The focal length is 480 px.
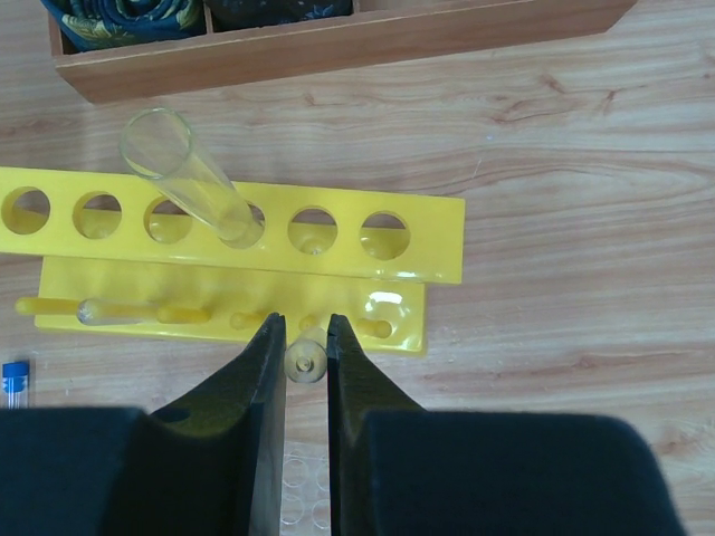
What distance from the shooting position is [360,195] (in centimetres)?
21.4

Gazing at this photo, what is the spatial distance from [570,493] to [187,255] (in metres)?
0.20

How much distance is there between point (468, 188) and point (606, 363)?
0.14m

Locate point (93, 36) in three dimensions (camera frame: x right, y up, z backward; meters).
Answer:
(-0.138, 0.121, -0.239)

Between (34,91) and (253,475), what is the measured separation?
333mm

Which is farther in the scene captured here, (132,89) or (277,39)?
(132,89)

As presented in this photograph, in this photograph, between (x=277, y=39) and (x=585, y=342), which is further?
(x=585, y=342)

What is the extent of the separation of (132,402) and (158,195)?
144 mm

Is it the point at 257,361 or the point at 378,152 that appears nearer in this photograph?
the point at 257,361

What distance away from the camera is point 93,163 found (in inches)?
11.64

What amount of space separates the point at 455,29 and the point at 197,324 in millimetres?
236

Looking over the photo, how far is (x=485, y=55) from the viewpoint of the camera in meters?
0.32

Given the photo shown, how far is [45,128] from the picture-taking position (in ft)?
0.97

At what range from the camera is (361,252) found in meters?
0.21

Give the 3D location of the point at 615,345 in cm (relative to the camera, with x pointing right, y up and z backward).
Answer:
(16.0, -4.8, -30.8)

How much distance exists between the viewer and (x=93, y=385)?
0.924 feet

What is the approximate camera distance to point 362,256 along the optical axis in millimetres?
210

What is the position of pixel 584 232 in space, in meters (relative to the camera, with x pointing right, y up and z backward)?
(0.145, 0.023, -0.315)

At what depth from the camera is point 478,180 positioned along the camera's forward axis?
314 mm

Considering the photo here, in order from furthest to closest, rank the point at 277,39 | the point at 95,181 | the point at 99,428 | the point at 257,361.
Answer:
1. the point at 277,39
2. the point at 95,181
3. the point at 257,361
4. the point at 99,428

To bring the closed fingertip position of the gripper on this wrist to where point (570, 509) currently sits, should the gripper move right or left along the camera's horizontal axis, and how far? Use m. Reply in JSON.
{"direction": "right", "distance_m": 0.028}

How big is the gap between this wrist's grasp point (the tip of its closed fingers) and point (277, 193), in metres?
0.08

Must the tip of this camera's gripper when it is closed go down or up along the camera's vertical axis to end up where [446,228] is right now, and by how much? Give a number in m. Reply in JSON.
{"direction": "up", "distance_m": 0.036}

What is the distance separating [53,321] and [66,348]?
2.3 cm

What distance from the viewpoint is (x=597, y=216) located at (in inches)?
12.46

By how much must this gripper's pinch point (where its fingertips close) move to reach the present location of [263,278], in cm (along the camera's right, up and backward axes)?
(-4.2, 1.2, -13.6)

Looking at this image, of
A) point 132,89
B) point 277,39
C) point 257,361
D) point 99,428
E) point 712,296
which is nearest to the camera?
point 99,428
